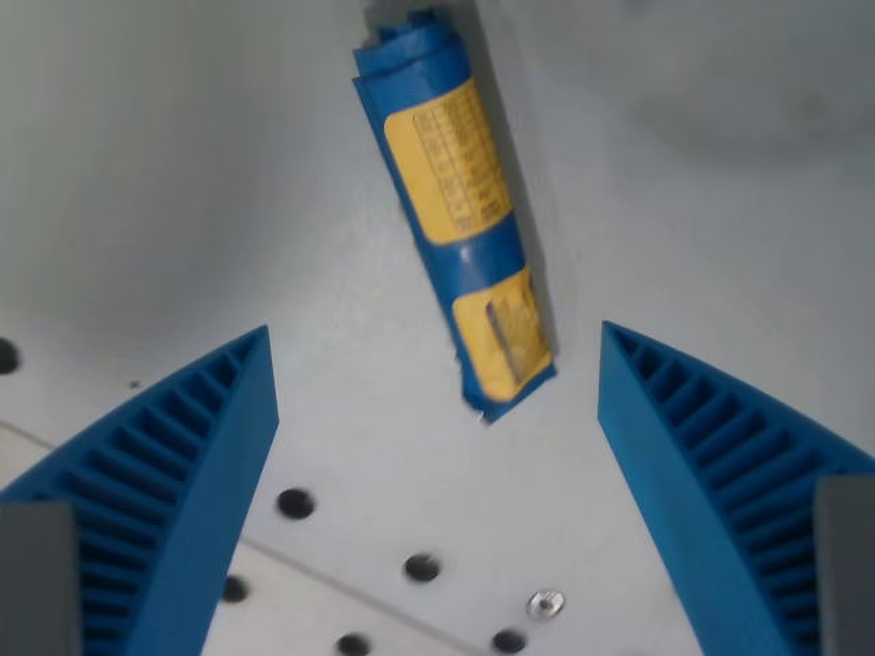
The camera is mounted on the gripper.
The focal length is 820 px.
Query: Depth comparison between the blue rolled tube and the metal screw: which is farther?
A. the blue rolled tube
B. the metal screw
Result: B
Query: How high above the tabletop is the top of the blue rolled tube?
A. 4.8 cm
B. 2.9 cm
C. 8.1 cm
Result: B
